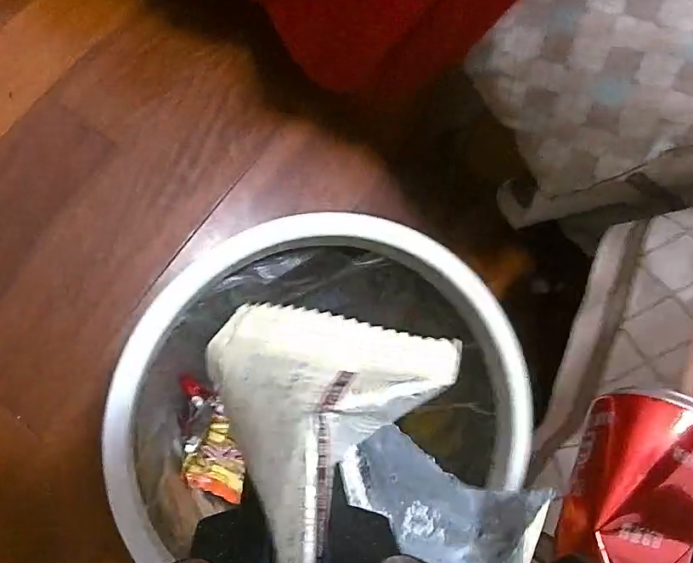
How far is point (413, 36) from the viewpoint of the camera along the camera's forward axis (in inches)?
17.06

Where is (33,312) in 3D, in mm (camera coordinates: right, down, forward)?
(-312, 26, 456)

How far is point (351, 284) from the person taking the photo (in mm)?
341

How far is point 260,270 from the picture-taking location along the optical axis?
28.5 centimetres

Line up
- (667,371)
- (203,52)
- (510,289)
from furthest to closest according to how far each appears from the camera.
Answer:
(510,289) → (203,52) → (667,371)

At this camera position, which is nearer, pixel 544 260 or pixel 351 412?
pixel 351 412

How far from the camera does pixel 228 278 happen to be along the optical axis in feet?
0.896

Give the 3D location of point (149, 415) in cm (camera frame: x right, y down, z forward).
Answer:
(-11.2, 7.6, 27.6)

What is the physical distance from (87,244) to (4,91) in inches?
8.75

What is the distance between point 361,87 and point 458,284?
0.305 metres

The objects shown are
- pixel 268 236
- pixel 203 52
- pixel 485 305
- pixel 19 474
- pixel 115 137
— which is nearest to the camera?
pixel 268 236

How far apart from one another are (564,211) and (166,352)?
485 mm

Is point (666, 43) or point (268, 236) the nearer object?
point (268, 236)

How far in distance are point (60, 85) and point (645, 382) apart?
0.654 metres

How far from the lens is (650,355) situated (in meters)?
0.384

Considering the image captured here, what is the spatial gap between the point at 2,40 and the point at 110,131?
0.668 feet

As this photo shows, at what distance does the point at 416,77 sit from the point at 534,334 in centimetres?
36.9

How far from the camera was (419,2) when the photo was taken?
1.286ft

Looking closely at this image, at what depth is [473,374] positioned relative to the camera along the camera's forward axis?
0.330 metres

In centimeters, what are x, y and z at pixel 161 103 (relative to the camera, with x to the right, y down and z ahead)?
(-20.1, -20.5, 53.7)

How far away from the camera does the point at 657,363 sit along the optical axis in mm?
372

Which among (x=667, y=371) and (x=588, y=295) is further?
(x=588, y=295)

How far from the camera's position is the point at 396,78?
494 mm
